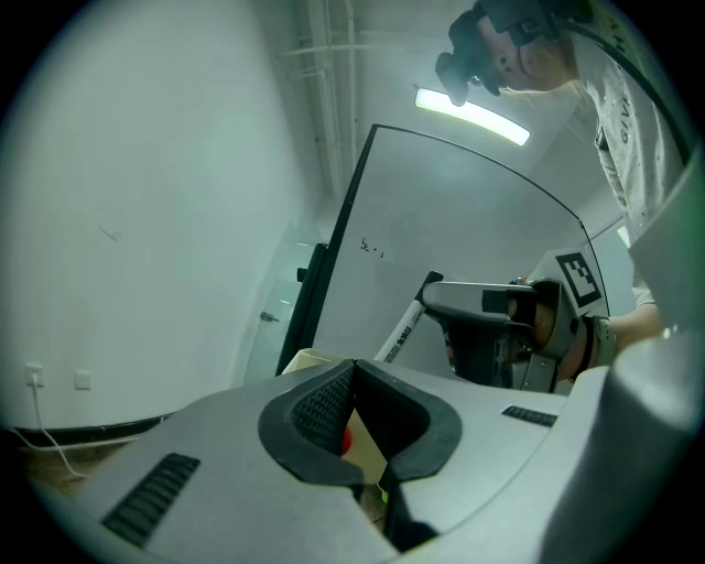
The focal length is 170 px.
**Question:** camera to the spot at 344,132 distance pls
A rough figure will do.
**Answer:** 202 centimeters.

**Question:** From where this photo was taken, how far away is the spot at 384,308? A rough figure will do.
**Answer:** 26 centimeters.

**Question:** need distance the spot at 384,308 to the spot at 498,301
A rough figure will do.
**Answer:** 16 centimeters.

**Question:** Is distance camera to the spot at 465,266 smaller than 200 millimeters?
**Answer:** No.

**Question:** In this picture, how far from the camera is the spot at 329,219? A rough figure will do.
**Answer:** 282 centimeters.

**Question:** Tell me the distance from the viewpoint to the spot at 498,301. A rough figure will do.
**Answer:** 11 centimeters.

